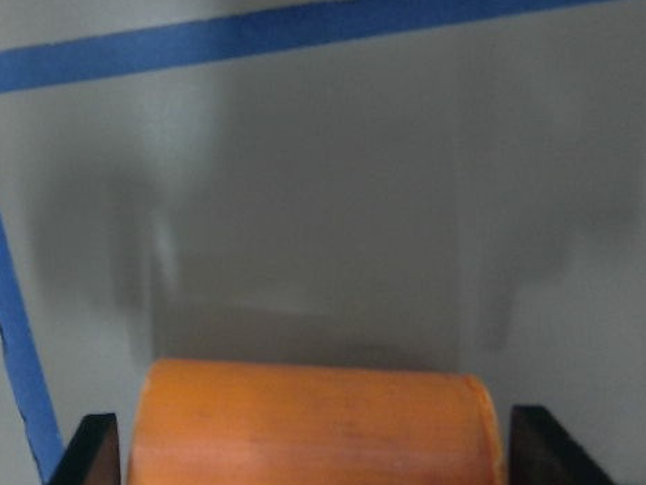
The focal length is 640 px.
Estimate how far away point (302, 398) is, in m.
0.146
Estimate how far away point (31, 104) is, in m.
0.159
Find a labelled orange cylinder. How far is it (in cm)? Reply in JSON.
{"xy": [242, 444], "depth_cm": 14.0}
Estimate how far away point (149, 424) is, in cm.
14.3
